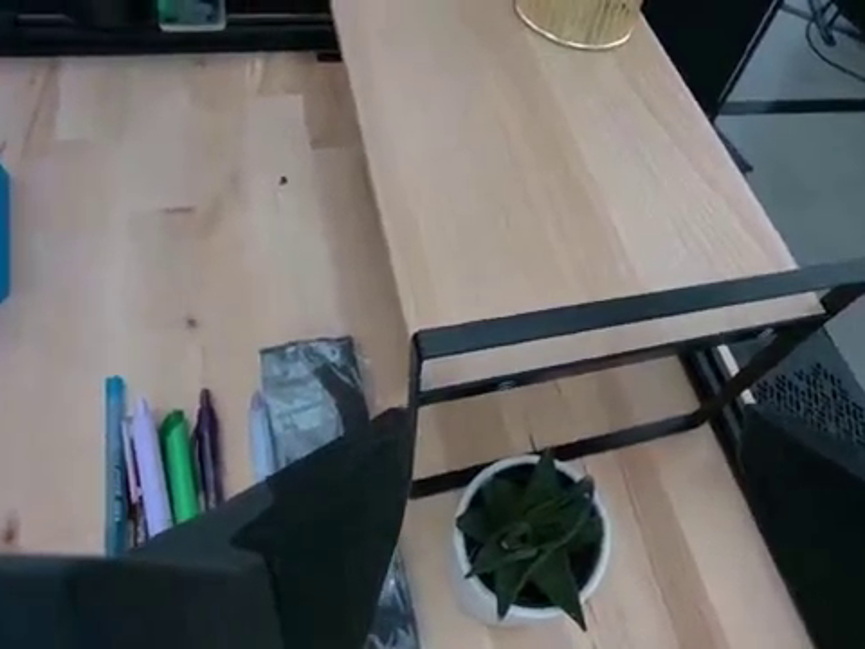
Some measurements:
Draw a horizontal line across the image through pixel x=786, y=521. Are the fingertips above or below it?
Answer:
above
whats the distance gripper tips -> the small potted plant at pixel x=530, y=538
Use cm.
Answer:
17.2
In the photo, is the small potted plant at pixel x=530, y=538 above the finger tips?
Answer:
no
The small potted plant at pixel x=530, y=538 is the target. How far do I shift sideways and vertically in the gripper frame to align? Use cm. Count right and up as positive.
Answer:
-0.6, -12.5
